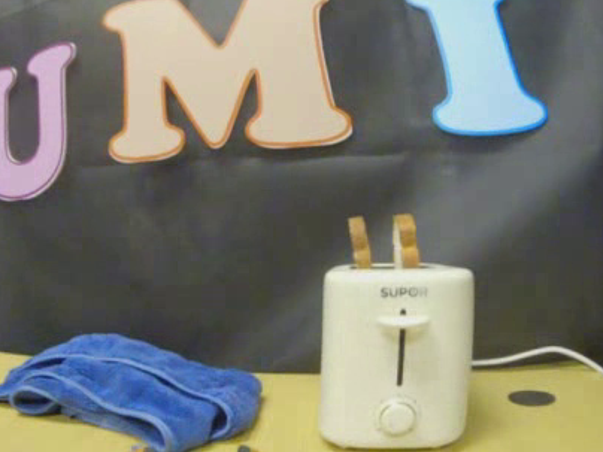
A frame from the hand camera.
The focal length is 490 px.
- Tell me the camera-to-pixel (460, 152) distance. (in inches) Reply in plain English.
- 27.7 inches, roughly.
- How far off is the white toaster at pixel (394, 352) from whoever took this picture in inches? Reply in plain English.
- It's roughly 15.0 inches from the lens.
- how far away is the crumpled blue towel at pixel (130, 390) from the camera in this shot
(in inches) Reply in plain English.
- Depth: 16.4 inches.
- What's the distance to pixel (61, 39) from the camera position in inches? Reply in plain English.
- Somewhere near 31.8 inches.
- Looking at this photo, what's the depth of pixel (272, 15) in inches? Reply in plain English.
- I'd say 29.4 inches.
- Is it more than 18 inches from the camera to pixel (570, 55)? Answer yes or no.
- yes
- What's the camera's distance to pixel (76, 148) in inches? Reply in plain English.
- I'd estimate 31.3 inches.
